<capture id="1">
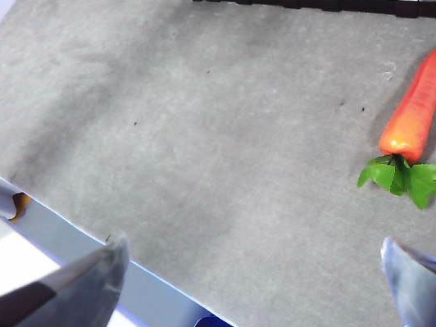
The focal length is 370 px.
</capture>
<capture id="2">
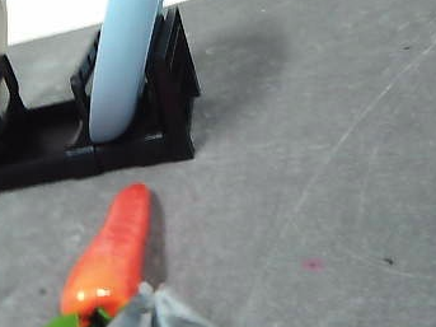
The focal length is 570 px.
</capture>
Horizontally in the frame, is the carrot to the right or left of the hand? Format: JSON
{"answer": "left"}
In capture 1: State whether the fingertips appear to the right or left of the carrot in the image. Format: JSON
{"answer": "left"}
